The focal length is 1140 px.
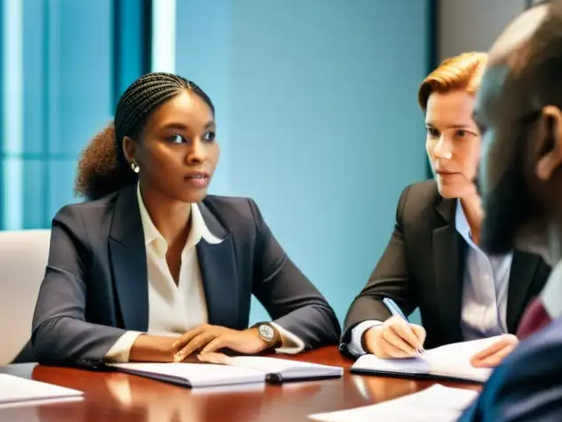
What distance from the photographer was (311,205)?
601cm

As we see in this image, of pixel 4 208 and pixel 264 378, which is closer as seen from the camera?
pixel 264 378

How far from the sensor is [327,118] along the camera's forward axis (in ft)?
19.9

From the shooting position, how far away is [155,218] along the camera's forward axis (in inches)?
126

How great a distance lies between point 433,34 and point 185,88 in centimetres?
350

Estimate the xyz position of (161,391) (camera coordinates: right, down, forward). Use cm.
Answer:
(-24, 36, 228)

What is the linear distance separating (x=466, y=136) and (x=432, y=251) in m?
0.34

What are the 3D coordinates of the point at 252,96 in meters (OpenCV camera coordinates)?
(-0.15, -0.57, 5.71)

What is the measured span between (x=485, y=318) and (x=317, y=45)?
10.6ft

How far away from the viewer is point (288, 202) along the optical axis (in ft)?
19.4

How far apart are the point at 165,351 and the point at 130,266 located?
1.53 feet

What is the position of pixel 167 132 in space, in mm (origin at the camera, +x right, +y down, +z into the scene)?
(-312, -215, 3124)

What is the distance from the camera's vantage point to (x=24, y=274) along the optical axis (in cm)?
334

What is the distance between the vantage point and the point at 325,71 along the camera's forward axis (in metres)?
6.04

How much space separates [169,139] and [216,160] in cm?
14

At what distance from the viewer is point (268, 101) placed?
19.0 feet

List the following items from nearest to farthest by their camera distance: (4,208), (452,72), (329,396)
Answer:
(329,396) → (452,72) → (4,208)

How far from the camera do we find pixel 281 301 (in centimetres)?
326

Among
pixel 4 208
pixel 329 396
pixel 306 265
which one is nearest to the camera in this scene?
pixel 329 396

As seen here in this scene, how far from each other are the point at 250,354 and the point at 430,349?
1.57 ft

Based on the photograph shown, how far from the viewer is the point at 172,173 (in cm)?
309

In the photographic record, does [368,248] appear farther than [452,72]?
Yes

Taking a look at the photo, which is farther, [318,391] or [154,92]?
[154,92]
